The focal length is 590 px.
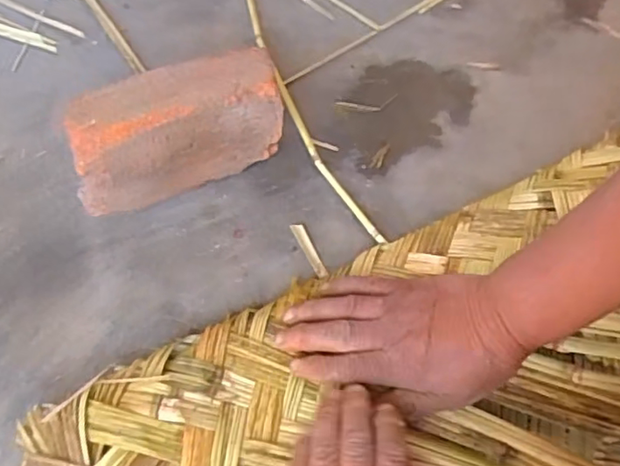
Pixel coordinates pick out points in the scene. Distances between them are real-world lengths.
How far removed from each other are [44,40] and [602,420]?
1.827 feet

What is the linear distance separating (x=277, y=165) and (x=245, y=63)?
12.4cm

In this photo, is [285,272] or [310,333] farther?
[285,272]

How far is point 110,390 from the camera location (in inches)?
16.01

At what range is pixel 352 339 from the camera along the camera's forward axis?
41.2cm

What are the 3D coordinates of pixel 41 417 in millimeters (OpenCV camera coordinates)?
(-183, 126, 395)

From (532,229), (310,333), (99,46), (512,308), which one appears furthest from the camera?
(99,46)

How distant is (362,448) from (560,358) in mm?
159

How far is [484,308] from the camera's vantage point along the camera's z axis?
1.274 feet

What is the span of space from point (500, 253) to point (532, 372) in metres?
0.090

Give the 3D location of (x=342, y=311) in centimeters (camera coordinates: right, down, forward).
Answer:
(2.3, 5.6, 42.6)

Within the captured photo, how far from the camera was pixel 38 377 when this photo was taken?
1.380 feet

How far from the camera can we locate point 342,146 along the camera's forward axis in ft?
1.762

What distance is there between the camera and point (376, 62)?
0.579 meters

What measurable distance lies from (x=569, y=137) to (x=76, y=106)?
16.78 inches

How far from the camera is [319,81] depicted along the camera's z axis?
56.0 cm

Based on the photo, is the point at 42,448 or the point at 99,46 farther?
the point at 99,46

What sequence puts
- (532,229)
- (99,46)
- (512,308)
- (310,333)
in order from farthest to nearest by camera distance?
(99,46), (532,229), (310,333), (512,308)

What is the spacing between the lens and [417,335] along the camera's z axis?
0.402 m

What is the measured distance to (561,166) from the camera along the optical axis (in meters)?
0.523

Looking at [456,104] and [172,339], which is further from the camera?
[456,104]

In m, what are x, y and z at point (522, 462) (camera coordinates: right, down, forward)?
(0.142, 0.154, 0.411)

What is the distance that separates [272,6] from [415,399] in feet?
1.314
